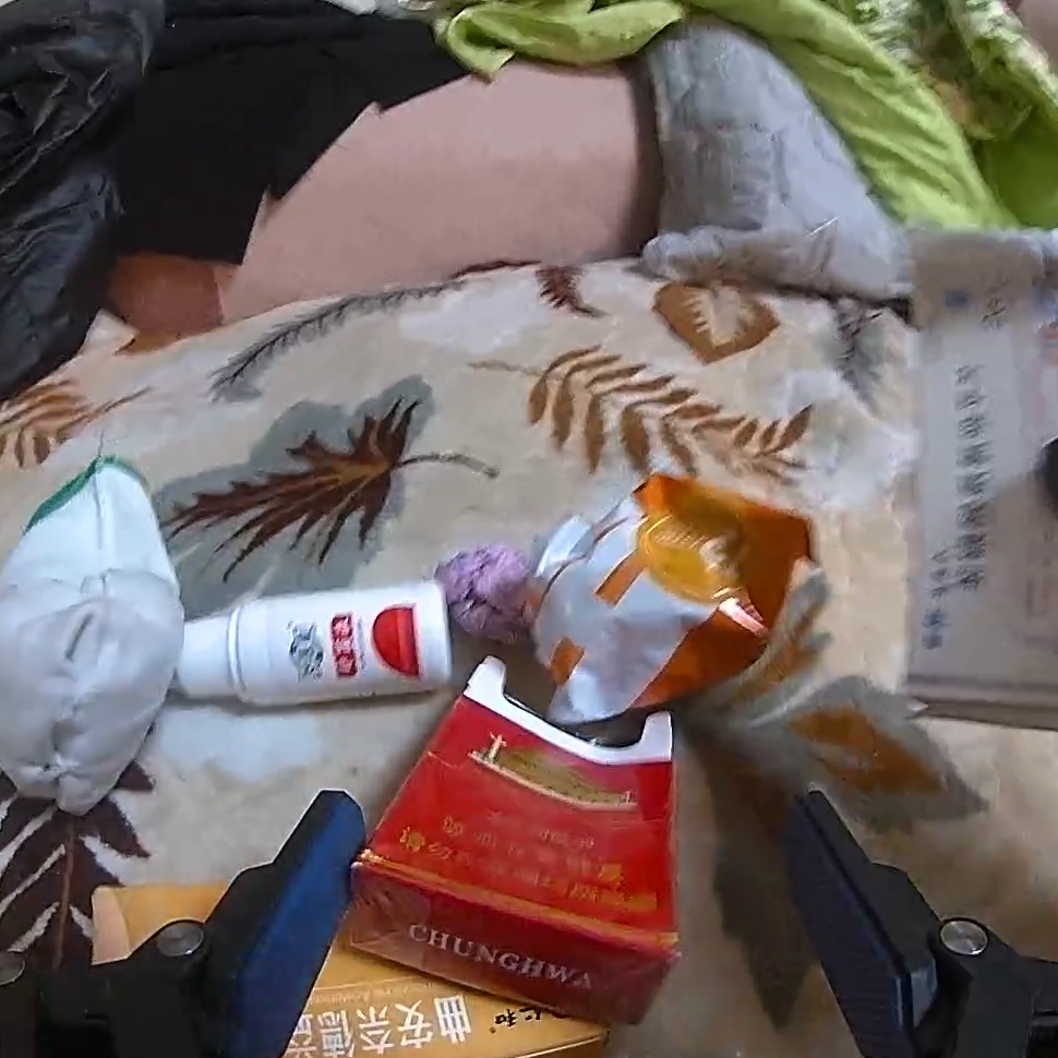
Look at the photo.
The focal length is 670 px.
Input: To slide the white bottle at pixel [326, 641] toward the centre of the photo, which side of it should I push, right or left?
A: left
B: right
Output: A
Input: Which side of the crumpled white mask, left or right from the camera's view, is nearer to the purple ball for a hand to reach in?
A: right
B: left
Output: A
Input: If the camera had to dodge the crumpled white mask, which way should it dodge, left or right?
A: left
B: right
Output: B
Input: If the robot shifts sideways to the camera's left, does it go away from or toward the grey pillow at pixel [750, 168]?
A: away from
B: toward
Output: A
